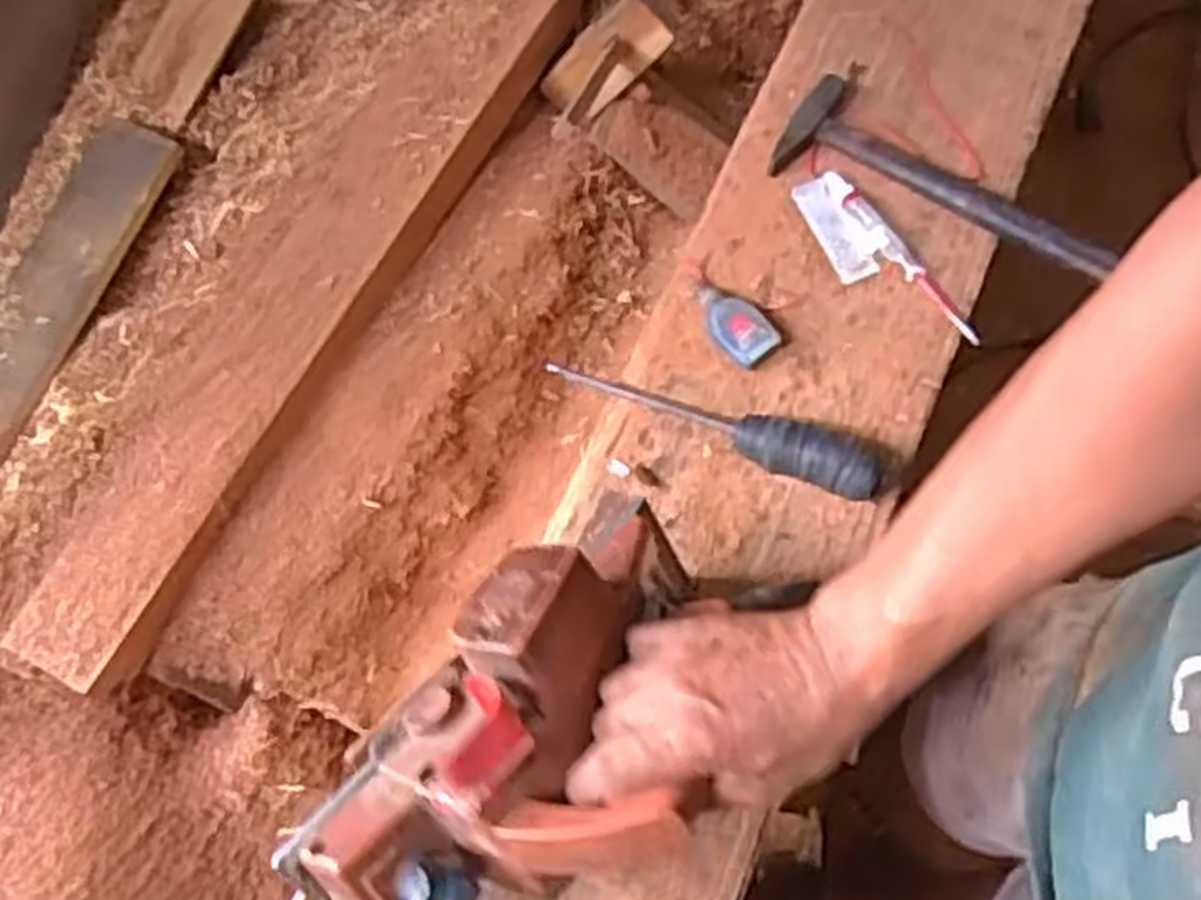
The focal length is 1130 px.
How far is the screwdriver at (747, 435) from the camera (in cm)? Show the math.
Opposite edges: (547, 364), (898, 483)
Real size across the line of sight ≈ 24.7 cm
Apparent size = √((898 − 547)² + (483 − 364)²) = 371 px
Distance from the camera = focal length × real size / apparent size = 1130 × 24.7 / 371 = 75.2 cm
